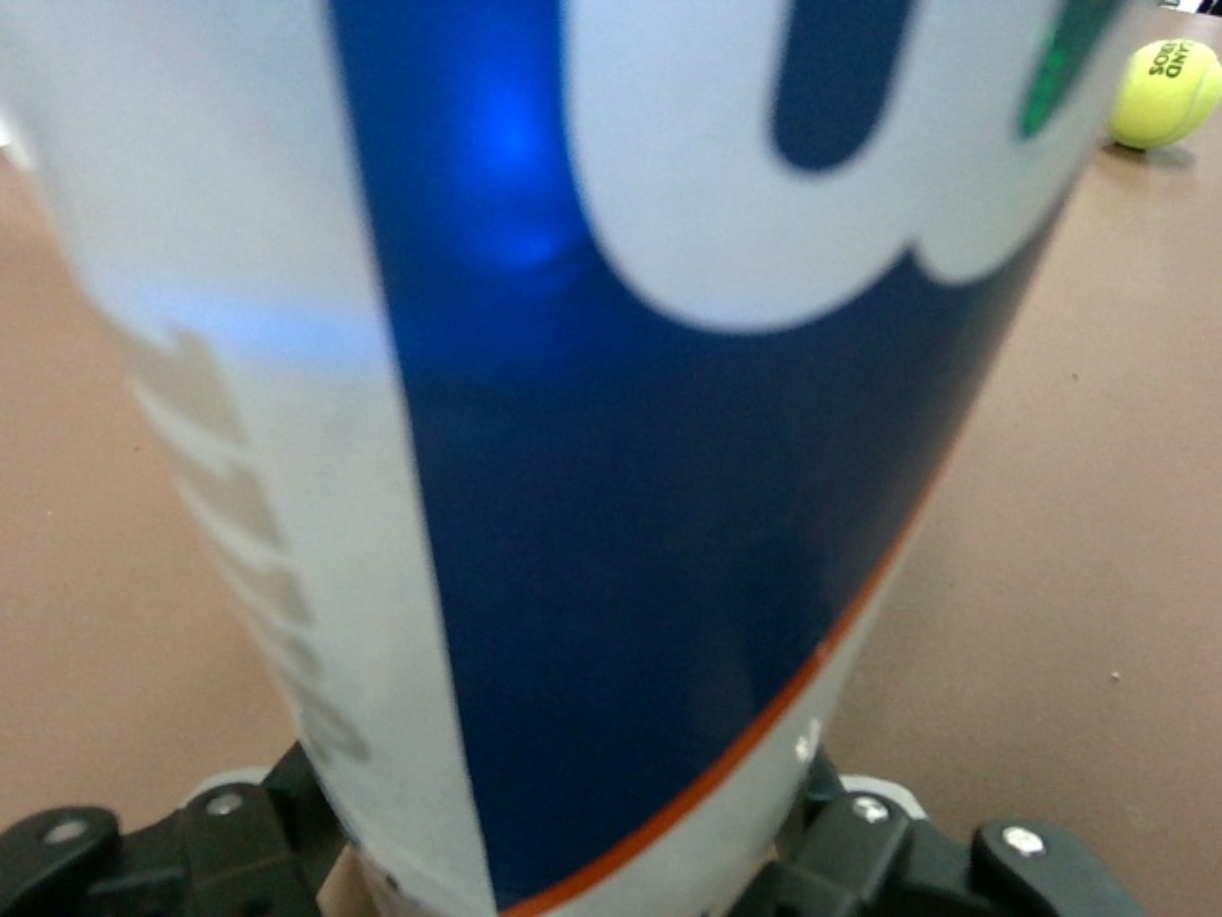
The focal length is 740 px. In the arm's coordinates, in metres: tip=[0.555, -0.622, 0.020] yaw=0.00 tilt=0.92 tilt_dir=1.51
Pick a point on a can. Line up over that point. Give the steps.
Can: pixel (632, 421)
Where the gripper would land: (568, 790)
Offset right in the picture ~ 0.005 m
Offset up in the picture ~ -0.022 m, after correcting for the viewing angle (in raw pixels, the point is above the landing spot)
Picture right, in the arm's axes = (cos(yaw), sin(yaw)) = (cos(0.00), sin(0.00)) = (1.000, 0.000)
Picture up, in the arm's axes = (-sin(yaw), cos(yaw)) = (0.000, 1.000)
Move = offset right * picture right + offset up * picture up = 0.005 * (1.000, 0.000) + (-0.022) * (0.000, 1.000) = (0.005, -0.022) m
Goal = tip + move = (0.555, -0.622) + (0.005, -0.022) = (0.560, -0.644) m
Distance to move = sqrt(0.005**2 + (-0.022)**2) = 0.023 m
Already lined up (within 0.02 m)? 0.023 >= 0.02, so no
